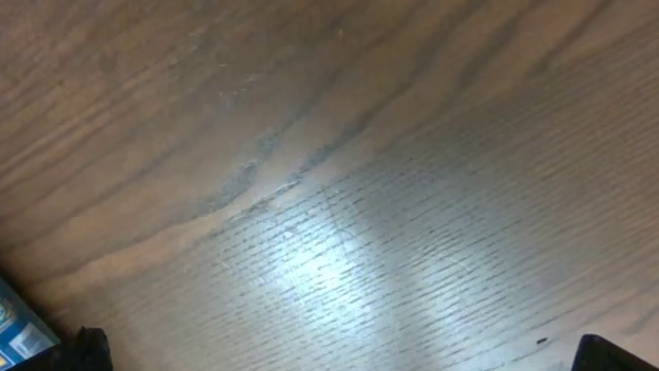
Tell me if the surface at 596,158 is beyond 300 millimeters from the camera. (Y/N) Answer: N.
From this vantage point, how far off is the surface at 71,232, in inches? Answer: That's 10.0 inches.
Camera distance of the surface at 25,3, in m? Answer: It's about 0.209 meters away.
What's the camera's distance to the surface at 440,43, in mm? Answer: Around 212 millimeters.
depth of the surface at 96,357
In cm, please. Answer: About 9.1 centimeters.
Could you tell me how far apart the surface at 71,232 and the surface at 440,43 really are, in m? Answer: Somewhere around 0.215 meters.
